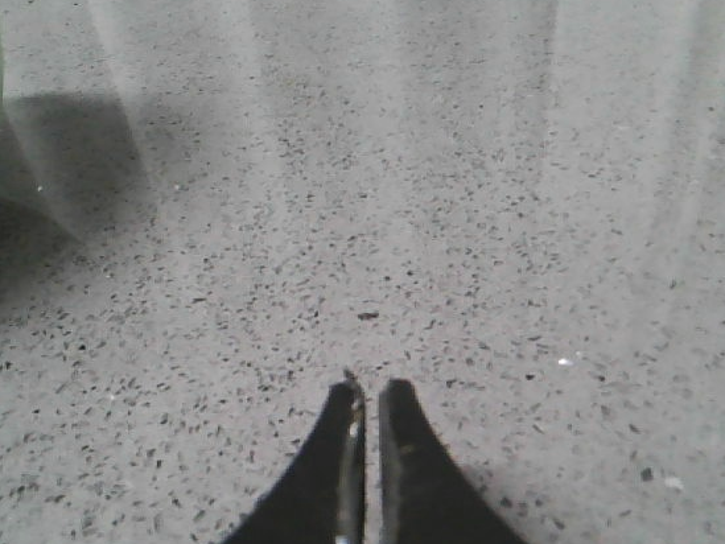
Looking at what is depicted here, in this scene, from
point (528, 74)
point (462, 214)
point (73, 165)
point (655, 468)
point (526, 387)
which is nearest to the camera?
point (655, 468)

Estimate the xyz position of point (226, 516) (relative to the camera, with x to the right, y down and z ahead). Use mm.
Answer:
(-30, 54, 145)

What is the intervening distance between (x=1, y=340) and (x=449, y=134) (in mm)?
182

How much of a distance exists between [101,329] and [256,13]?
29.5cm

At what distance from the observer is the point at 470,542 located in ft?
0.224

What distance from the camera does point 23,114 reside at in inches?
12.98

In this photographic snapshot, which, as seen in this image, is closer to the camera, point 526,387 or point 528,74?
point 526,387

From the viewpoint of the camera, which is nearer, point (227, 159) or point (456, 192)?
point (456, 192)

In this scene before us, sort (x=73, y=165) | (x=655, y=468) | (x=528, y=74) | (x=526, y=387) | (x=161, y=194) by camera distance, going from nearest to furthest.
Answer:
1. (x=655, y=468)
2. (x=526, y=387)
3. (x=161, y=194)
4. (x=73, y=165)
5. (x=528, y=74)

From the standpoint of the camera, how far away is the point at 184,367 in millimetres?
181

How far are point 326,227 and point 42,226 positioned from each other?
109 millimetres

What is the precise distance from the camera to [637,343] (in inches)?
6.83

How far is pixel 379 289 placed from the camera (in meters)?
0.200

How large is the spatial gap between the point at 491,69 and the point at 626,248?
15.2cm

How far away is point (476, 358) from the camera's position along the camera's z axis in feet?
0.572

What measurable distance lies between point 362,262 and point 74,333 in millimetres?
91

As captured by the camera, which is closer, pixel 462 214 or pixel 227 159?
pixel 462 214

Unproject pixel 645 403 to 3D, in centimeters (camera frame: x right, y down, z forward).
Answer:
(6.8, 3.2, 15.9)

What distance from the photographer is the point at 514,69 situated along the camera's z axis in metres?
0.319

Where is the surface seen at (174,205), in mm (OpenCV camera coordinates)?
(-72, -26, 249)

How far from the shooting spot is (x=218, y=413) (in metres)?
0.168

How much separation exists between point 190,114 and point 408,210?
0.456 ft

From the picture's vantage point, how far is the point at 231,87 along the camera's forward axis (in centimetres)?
33.3
